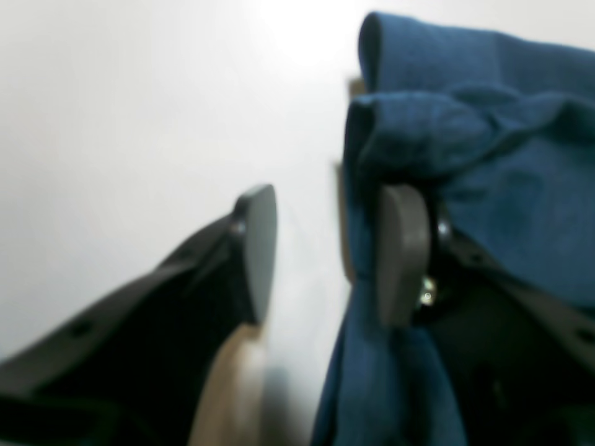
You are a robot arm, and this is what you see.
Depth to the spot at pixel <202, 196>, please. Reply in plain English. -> Roughly 5.3 in from the viewpoint.
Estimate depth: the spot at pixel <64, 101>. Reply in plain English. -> Approximately 5.2 in.
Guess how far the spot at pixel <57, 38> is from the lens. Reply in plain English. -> Around 5.2 in.
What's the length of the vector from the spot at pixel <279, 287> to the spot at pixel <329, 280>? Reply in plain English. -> They're about 0.8 in apart.
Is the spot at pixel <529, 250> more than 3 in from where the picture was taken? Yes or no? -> Yes
